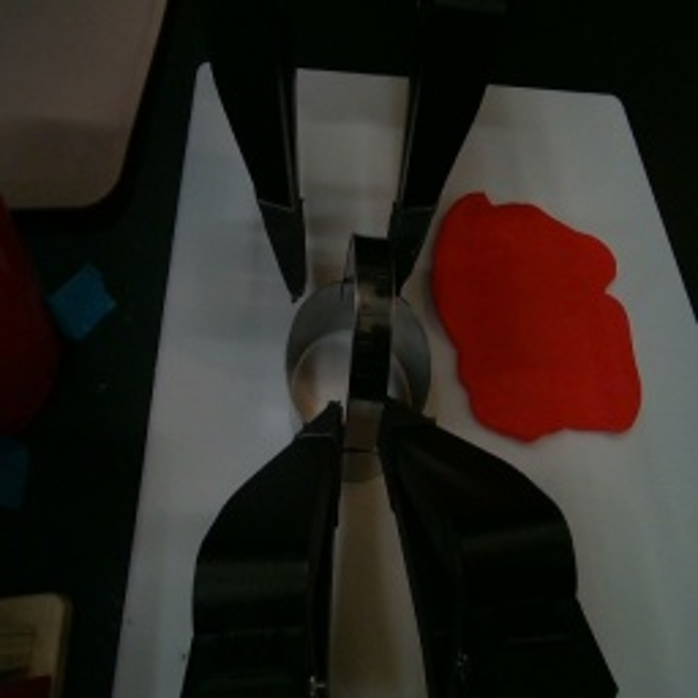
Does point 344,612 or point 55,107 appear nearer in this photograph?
point 344,612

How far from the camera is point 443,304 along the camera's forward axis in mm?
199

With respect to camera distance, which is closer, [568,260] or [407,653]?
[407,653]

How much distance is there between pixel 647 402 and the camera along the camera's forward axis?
0.637 ft

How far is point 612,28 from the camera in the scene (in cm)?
28.5

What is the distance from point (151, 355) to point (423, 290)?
126mm

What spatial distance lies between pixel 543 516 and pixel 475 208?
0.550 feet

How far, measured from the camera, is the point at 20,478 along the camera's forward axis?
16.4cm

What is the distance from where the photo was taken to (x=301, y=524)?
0.078 m

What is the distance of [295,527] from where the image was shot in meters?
0.077

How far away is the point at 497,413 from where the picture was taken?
0.184m

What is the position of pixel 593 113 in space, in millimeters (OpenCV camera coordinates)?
(148, -107, 255)

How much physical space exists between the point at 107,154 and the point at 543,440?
0.776 ft

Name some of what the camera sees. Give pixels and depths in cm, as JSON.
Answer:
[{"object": "white cutting board", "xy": [235, 410], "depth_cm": 17.8}, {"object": "red dough", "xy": [543, 317], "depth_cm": 20.2}]

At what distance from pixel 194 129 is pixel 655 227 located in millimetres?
253

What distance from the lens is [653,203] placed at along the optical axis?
0.235 m

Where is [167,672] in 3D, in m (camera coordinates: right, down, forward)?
(-0.063, 0.084, 0.147)
